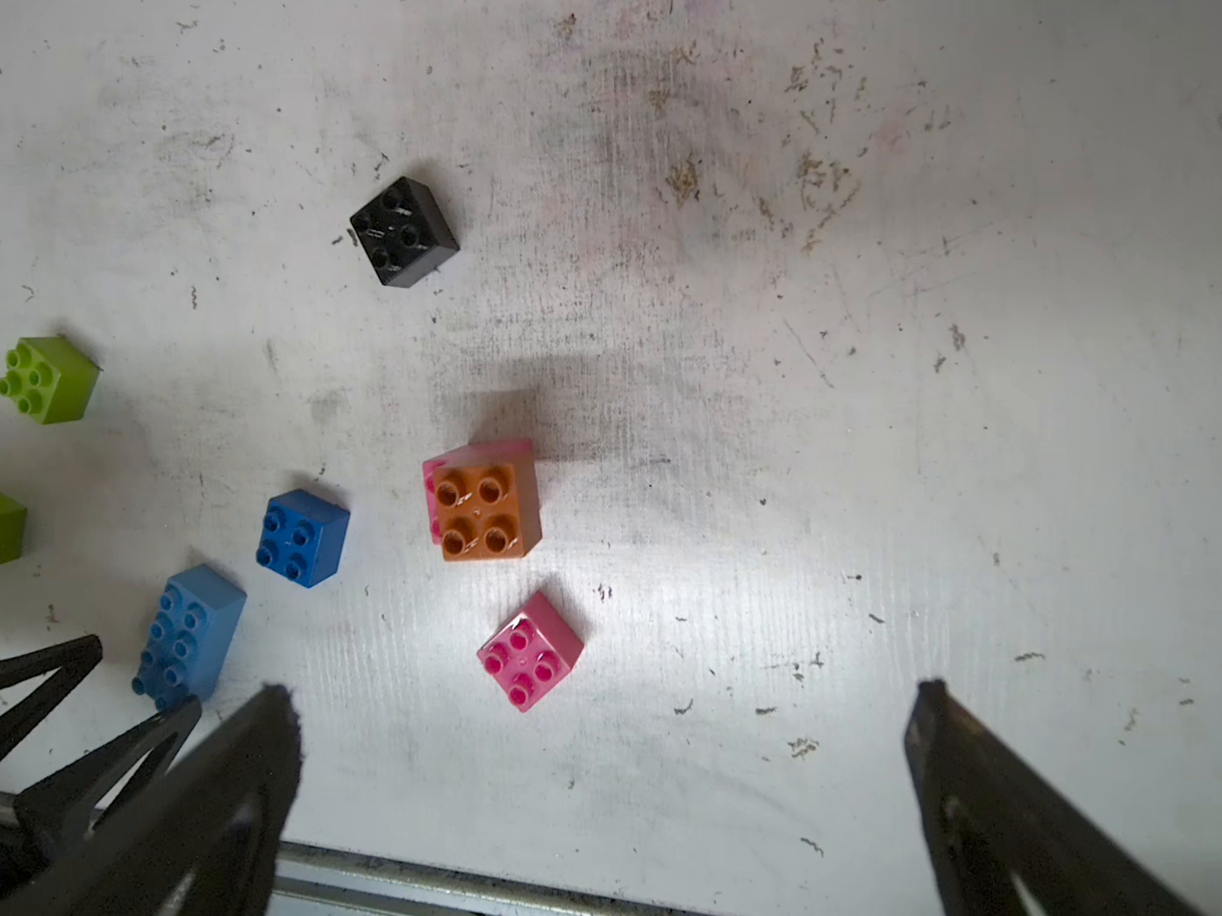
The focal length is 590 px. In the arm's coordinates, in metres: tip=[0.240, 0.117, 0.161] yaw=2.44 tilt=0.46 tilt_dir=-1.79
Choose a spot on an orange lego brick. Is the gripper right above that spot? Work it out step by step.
Orange lego brick: pixel (486, 504)
Spot straight below the gripper: (691, 498)
Error right in the image ~ -0.065 m
Error up in the image ~ 0.008 m
Image right, in the arm's axes = (cos(yaw), sin(yaw)) = (cos(2.44), sin(2.44)) = (-0.764, 0.645)
Image up, in the arm's axes = (-sin(yaw), cos(yaw)) = (-0.645, -0.764)
Move = error right * image right + error up * image up = -0.065 * (-0.764, 0.645) + 0.008 * (-0.645, -0.764) = (0.045, -0.048) m
Target = tip + move = (0.240, 0.117) + (0.045, -0.048) = (0.285, 0.069) m
Distance to move = sqrt(0.045**2 + (-0.048)**2) = 0.066 m
Lined up (within 0.02 m)? 0.066 >= 0.02, so no
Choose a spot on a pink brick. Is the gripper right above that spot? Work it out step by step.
Pink brick: pixel (532, 650)
Spot straight below the gripper: (691, 498)
Error right in the image ~ -0.064 m
Error up in the image ~ -0.061 m
Image right, in the arm's axes = (cos(yaw), sin(yaw)) = (cos(2.44), sin(2.44)) = (-0.764, 0.645)
Image up, in the arm's axes = (-sin(yaw), cos(yaw)) = (-0.645, -0.764)
Move = error right * image right + error up * image up = -0.064 * (-0.764, 0.645) + (-0.061) * (-0.645, -0.764) = (0.088, 0.005) m
Target = tip + move = (0.240, 0.117) + (0.088, 0.005) = (0.328, 0.122) m
Distance to move = sqrt(0.088**2 + 0.005**2) = 0.088 m
Lined up (within 0.02 m)? 0.088 >= 0.02, so no
